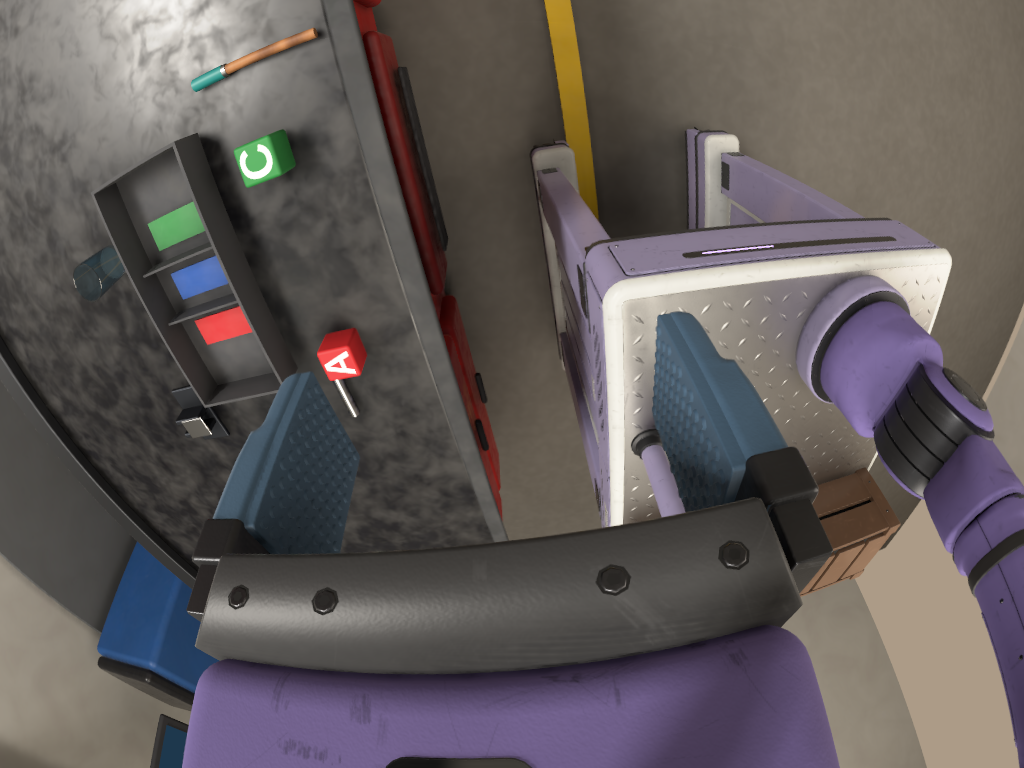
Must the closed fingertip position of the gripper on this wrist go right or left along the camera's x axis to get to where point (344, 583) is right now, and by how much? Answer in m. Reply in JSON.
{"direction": "left", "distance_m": 0.020}

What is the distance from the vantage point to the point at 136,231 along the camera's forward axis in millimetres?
434

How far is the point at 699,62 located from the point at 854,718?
3.577 meters

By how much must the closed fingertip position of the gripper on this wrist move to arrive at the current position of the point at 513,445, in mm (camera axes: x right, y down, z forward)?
(13, 261, 1843)

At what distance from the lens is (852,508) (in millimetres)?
685

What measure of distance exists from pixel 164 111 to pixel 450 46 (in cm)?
92.6

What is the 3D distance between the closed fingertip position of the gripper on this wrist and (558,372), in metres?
1.621

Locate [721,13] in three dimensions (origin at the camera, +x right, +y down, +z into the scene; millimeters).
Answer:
(612, -1082, 946)

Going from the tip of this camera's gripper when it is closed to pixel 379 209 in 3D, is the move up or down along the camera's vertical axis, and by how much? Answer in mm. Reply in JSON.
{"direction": "up", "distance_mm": 193}

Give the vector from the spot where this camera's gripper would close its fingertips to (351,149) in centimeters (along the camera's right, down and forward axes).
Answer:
(-16.2, -24.9, 29.2)

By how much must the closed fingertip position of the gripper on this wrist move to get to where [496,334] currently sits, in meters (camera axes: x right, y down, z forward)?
(-0.048, -0.177, 1.488)

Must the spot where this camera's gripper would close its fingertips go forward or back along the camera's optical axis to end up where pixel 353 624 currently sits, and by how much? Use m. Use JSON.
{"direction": "back", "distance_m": 0.073}

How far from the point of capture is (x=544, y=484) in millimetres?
2156

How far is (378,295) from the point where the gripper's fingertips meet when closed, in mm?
447

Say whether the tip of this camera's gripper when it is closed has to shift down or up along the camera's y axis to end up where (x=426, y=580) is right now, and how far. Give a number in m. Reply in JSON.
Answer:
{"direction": "down", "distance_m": 0.026}

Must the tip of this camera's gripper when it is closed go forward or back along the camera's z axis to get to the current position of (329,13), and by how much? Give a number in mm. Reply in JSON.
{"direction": "forward", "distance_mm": 193}

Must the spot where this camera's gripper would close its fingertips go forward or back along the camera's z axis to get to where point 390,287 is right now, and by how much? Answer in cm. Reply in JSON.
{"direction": "forward", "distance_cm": 39.9}

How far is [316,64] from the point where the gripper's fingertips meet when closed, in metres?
0.441

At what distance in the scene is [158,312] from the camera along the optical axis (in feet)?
1.567

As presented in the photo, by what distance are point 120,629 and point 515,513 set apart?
2306 millimetres
